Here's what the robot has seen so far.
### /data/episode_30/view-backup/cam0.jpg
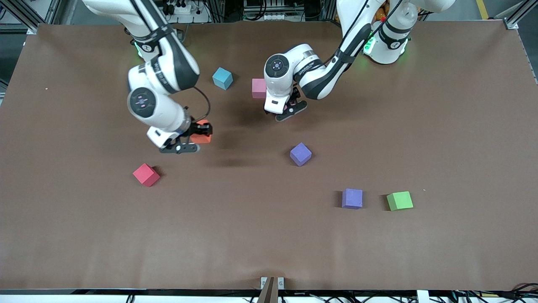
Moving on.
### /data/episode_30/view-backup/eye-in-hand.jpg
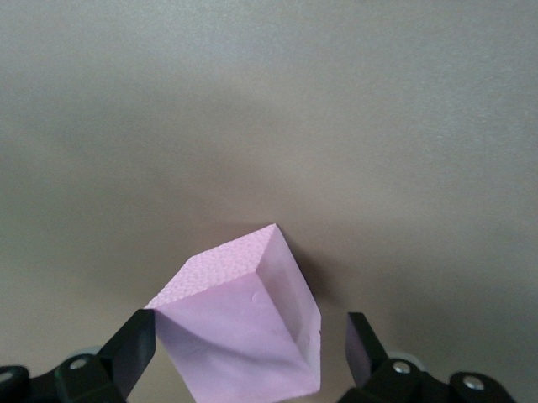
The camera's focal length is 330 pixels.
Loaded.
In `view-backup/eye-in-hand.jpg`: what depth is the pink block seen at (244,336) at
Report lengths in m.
0.139 m
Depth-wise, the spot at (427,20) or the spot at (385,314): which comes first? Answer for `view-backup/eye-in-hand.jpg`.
the spot at (427,20)
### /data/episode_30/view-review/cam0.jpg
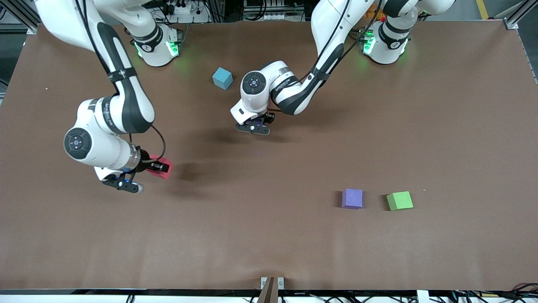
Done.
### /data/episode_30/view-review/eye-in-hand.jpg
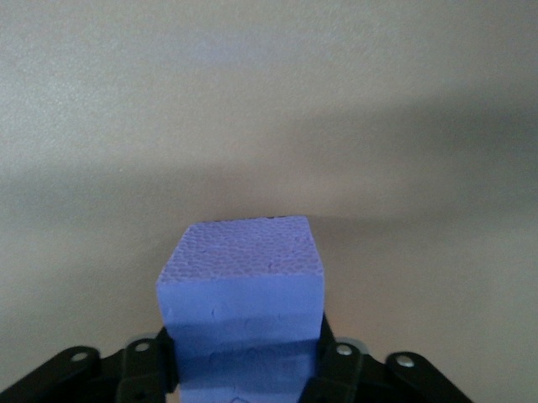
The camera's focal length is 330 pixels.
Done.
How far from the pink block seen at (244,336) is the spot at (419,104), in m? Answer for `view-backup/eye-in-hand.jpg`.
0.136 m
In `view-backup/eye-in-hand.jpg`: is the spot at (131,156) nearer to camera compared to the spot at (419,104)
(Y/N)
N
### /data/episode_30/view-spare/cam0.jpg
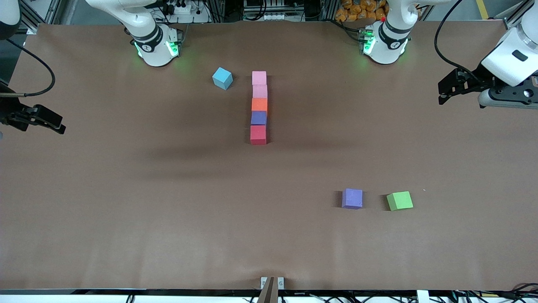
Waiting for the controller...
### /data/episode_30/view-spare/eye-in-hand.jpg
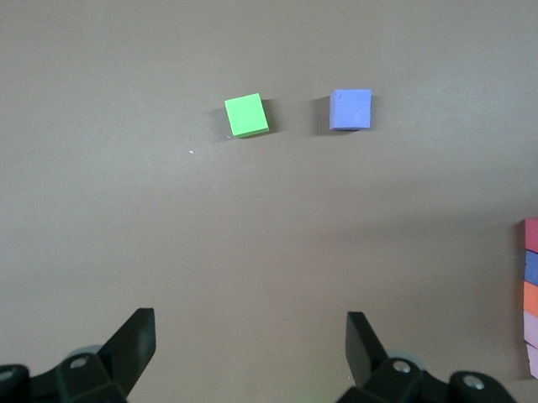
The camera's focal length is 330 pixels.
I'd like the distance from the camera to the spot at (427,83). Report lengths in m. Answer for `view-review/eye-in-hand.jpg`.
0.149 m
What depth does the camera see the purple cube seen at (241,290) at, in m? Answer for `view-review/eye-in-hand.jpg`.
0.113 m
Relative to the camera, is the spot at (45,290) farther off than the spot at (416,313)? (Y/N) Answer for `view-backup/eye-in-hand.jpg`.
Y
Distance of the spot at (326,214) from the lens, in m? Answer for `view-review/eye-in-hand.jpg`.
0.164 m
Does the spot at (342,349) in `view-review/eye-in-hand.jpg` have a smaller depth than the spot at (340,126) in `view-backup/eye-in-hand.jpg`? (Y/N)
Y
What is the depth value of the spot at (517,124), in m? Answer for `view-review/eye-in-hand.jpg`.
0.156 m
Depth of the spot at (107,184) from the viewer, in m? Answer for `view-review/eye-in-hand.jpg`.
0.155 m
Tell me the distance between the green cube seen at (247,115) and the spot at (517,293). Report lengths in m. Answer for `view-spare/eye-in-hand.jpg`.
0.625 m
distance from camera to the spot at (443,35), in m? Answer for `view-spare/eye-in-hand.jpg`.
0.575 m
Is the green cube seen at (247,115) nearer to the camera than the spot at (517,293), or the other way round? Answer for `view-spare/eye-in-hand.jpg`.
the green cube seen at (247,115)
